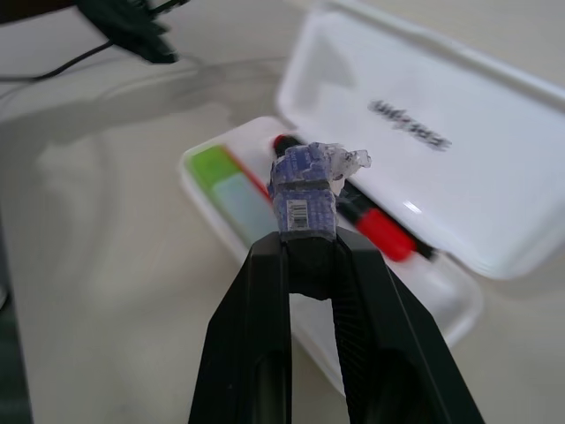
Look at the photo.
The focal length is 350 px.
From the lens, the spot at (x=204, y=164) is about 0.247 m away.
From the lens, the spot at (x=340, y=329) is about 0.078 m away.
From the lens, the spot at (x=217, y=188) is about 0.235 m away.
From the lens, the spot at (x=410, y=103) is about 0.217 m away.
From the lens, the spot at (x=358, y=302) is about 0.066 m away.
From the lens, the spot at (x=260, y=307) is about 0.064 m away.
